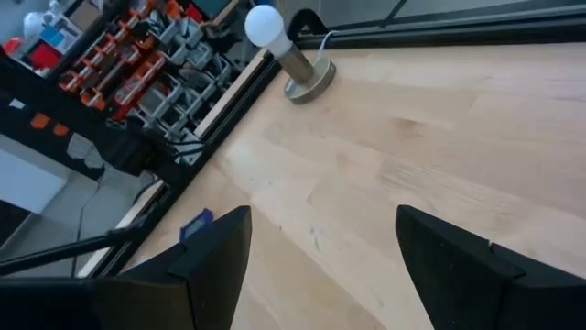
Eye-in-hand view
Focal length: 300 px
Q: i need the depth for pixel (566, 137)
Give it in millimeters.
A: about 227 mm
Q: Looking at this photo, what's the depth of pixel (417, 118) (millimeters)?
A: about 331 mm
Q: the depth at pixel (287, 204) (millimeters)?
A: about 388 mm
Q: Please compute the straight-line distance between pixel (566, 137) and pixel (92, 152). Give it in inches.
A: about 110.0 in
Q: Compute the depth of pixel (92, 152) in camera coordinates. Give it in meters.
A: about 2.342 m
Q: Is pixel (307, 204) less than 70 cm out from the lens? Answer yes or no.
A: yes
